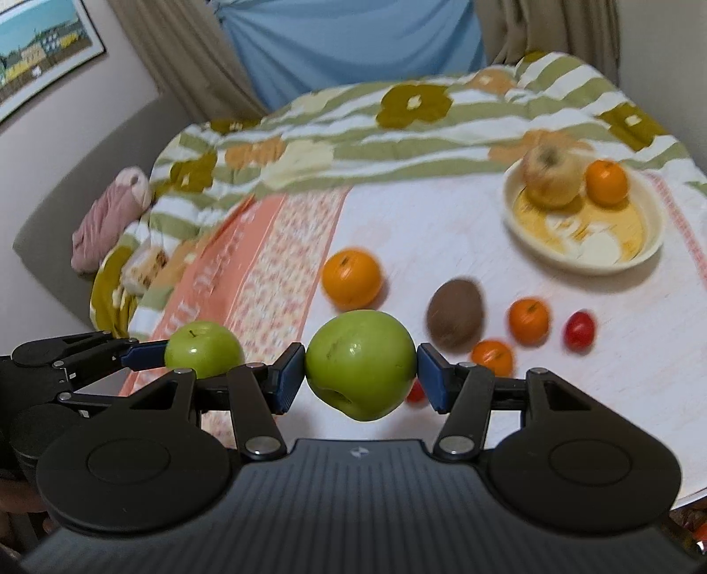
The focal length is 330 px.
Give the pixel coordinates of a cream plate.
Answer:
[650, 247]

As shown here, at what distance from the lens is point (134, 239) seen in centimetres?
86.4

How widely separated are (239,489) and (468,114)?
95.4 cm

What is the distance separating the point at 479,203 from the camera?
37.5 cm

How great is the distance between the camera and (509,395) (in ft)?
0.28

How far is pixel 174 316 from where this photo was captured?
13.42 inches

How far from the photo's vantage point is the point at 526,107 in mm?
755

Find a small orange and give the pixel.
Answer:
[606,182]

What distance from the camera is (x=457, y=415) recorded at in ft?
0.23

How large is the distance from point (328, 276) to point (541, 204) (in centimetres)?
24.7

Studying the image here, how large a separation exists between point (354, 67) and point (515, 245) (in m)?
1.43

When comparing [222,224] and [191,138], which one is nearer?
[222,224]

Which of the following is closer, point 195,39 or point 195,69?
point 195,39

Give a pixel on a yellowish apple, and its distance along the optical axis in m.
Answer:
[550, 176], 0.288 m

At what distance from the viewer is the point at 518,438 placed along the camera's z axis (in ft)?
0.18

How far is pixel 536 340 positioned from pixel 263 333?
0.27 m

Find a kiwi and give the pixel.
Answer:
(455, 315)

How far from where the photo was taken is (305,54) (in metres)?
1.34

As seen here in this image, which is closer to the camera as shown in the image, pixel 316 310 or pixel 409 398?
pixel 409 398

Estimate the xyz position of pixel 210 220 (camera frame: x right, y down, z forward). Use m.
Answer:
(-0.466, -0.162, 0.968)

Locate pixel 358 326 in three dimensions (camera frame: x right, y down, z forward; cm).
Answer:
(0.0, 2.2, 12.8)
